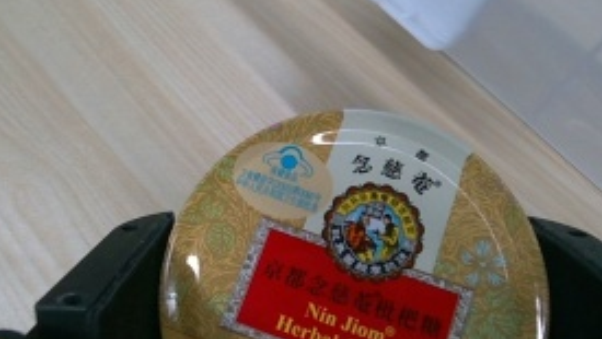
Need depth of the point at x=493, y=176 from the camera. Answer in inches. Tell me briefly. The camera is separated from the point at x=493, y=176 by 3.0 inches.
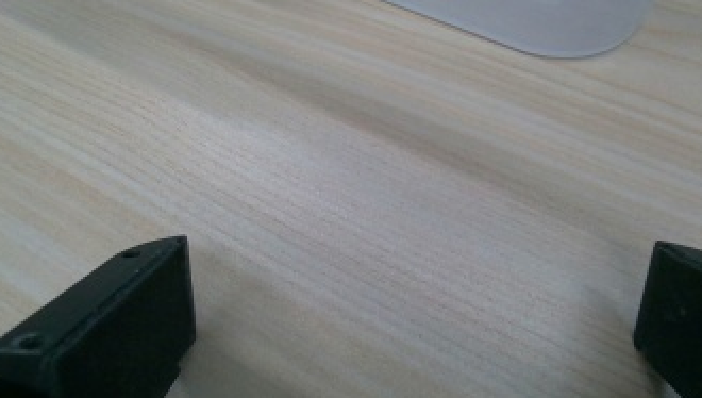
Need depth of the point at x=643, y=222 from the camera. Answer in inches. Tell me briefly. The camera is separated from the point at x=643, y=222 by 4.2 inches.
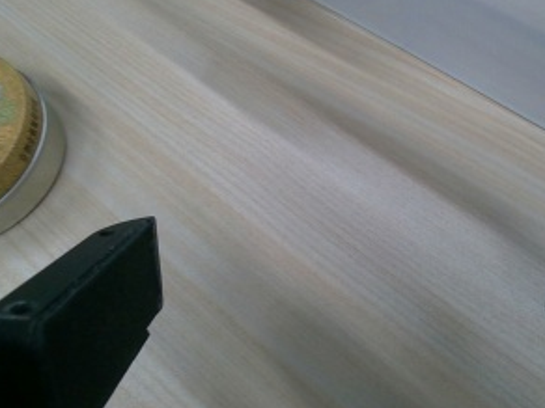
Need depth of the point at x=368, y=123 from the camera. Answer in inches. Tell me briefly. The camera is separated from the point at x=368, y=123 by 5.9 inches.
